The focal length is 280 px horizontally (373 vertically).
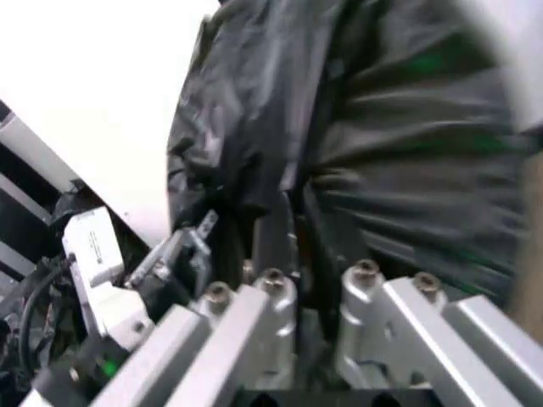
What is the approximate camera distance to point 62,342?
67.1cm

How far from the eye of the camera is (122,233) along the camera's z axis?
0.913 metres

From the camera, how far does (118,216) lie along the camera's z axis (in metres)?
0.909
